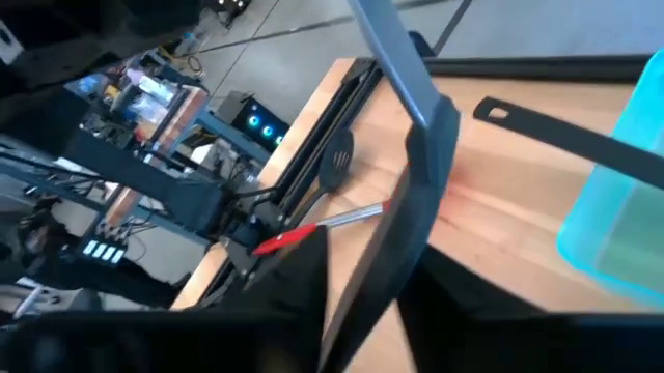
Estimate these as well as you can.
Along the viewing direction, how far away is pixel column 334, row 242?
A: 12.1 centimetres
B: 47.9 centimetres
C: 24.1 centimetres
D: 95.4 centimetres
B
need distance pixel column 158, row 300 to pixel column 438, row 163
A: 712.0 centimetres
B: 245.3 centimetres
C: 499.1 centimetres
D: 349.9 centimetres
B
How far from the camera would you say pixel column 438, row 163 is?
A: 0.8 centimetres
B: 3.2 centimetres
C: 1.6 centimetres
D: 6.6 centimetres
D
